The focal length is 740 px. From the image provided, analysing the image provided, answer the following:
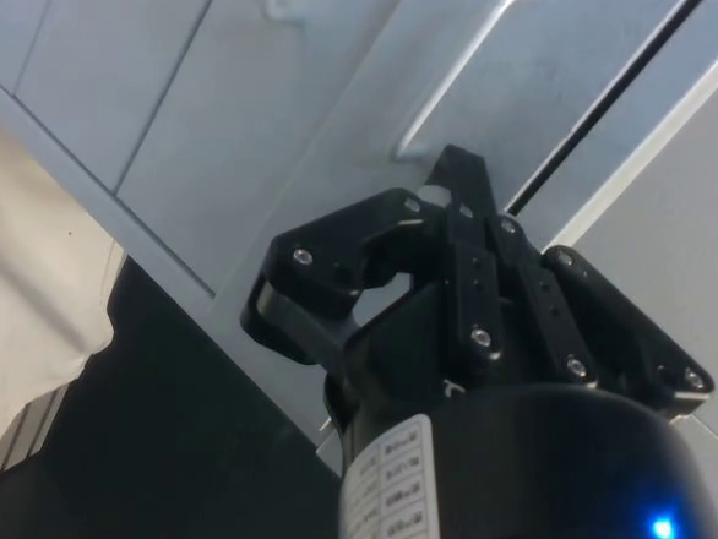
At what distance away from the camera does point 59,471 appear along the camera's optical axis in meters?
1.014

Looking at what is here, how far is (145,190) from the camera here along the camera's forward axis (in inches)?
14.26

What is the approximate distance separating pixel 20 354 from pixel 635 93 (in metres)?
0.713

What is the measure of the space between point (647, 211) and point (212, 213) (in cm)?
56.6

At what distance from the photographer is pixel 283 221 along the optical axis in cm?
32.1

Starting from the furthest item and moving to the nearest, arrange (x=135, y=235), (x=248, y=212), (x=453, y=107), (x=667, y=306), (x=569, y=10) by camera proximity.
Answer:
(x=667, y=306), (x=135, y=235), (x=248, y=212), (x=453, y=107), (x=569, y=10)

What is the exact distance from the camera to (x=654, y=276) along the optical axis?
2.593 ft

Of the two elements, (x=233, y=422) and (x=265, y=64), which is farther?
(x=233, y=422)

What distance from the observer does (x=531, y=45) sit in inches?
9.81

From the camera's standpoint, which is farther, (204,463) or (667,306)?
(204,463)

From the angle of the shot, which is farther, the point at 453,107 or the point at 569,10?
the point at 453,107

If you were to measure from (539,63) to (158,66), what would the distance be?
0.571 feet

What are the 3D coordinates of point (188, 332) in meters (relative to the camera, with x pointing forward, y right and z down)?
(1.015, -0.233, 0.086)

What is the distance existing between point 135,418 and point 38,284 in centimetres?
36.3

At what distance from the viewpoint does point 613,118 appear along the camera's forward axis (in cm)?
24.1

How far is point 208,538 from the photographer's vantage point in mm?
997

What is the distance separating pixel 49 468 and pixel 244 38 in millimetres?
880

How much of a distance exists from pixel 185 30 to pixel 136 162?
71 millimetres

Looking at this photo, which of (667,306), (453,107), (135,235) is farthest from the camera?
(667,306)

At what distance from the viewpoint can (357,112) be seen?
0.290m

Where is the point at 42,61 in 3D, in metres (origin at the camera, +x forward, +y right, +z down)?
(0.373, -0.156, -0.102)

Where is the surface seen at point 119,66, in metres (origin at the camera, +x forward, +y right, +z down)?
(0.349, -0.111, -0.093)

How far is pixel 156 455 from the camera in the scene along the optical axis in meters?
1.017
